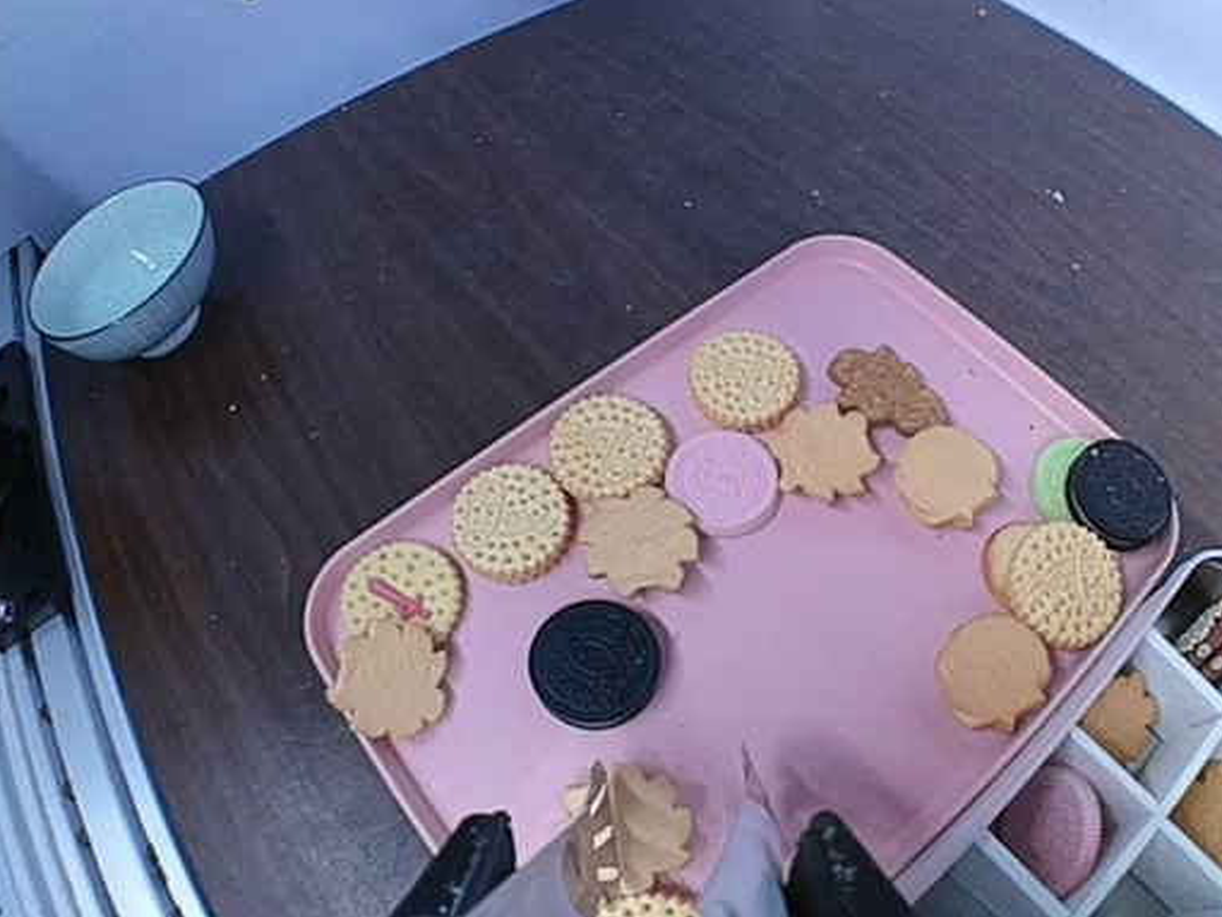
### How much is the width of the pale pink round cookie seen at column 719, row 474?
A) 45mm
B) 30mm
A) 45mm

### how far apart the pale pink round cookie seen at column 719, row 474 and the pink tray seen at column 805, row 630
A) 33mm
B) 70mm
B) 70mm

